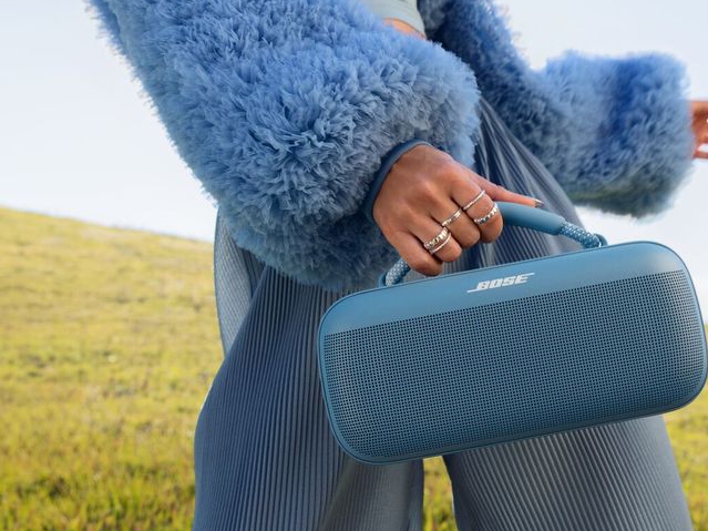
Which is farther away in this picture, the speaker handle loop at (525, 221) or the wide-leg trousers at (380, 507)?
the wide-leg trousers

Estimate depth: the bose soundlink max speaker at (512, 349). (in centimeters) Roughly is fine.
~77 centimeters

